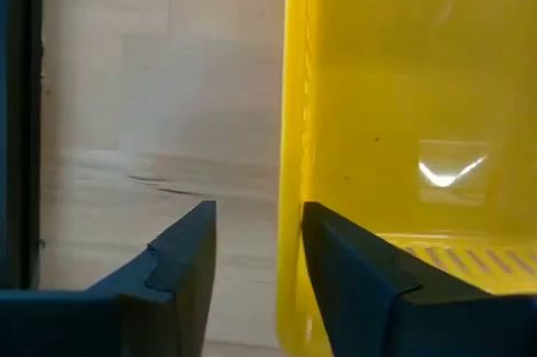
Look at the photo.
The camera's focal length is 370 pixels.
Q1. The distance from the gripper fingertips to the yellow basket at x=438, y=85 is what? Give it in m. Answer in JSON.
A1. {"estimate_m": 0.085}

